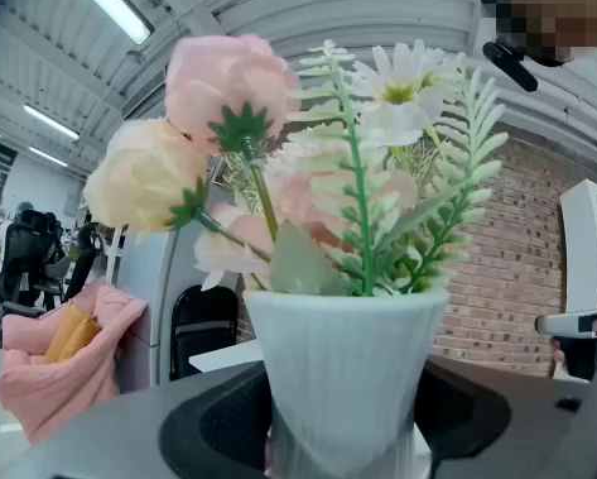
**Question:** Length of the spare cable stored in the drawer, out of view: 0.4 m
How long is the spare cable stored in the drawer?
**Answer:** It is 0.4 m long.

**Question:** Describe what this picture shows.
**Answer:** A white pot of pale pink, cream and white flowers with green leaves is held close to the camera in a room with a brick wall, a pink chair and a white ceiling with strip lights.

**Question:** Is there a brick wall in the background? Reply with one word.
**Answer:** Yes

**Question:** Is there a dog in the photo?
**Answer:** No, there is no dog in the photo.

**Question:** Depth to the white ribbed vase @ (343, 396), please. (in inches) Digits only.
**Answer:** 2.2

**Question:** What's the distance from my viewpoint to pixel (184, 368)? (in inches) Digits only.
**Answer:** 31.5

